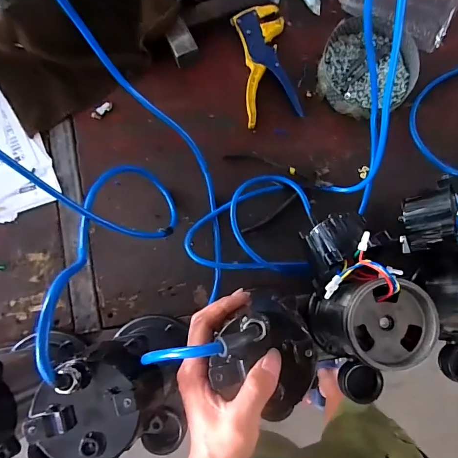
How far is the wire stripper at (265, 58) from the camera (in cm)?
55.6
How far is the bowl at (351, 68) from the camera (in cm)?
55.8
